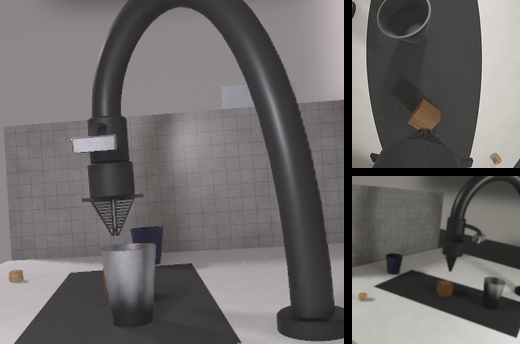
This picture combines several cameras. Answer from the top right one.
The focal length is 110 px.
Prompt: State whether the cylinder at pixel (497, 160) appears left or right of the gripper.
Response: Right

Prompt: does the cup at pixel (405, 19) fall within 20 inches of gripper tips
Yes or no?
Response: Yes

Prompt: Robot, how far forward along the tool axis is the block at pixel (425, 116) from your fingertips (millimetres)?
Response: About 56 millimetres

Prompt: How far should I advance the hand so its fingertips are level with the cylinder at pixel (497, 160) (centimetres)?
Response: About 8.1 centimetres

